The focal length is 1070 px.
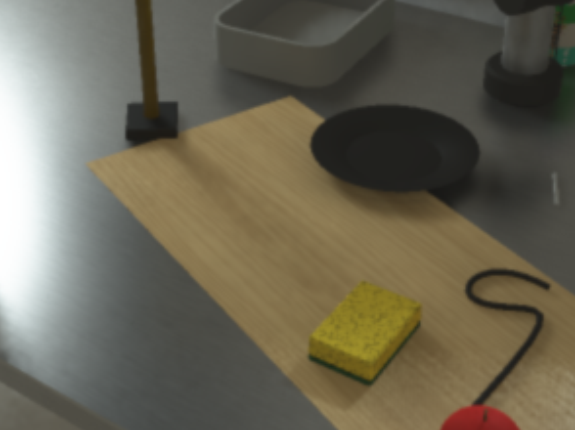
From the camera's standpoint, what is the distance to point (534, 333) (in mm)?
948

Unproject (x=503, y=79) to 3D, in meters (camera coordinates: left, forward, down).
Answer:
(-0.257, 1.278, -0.162)

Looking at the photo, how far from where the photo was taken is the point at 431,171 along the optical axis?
3.821ft

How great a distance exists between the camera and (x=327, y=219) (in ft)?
3.598

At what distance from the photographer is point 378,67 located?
1.375m

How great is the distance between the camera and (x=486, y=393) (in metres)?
0.888

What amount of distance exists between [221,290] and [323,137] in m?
0.273

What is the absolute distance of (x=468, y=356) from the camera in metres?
0.932

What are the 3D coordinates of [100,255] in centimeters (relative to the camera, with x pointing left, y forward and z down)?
(18.3, 104.8, 3.9)

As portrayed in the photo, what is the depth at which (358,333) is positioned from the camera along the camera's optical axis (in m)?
0.917

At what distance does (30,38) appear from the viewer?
145.2cm
